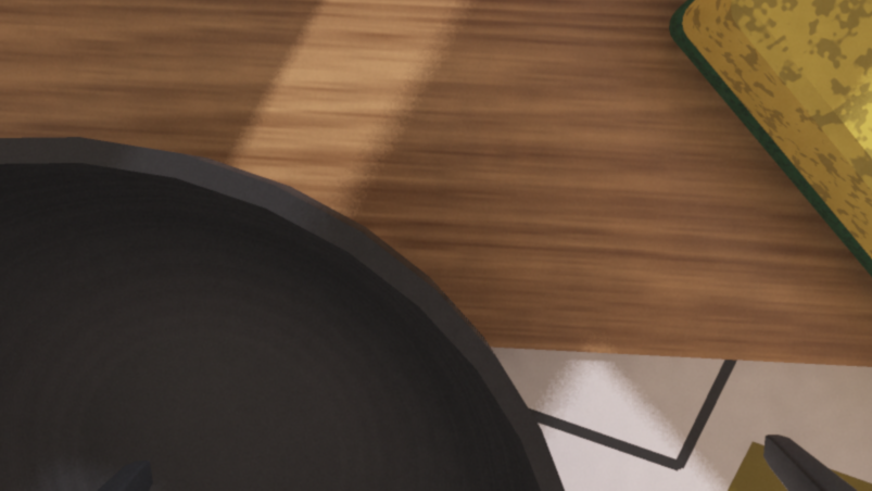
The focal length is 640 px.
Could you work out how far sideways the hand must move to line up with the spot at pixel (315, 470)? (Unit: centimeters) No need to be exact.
left 3
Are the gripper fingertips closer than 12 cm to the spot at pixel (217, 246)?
Yes
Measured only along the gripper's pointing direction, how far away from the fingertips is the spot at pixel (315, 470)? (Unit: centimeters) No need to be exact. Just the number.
3
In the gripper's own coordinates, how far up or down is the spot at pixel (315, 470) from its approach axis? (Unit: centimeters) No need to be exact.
down 2
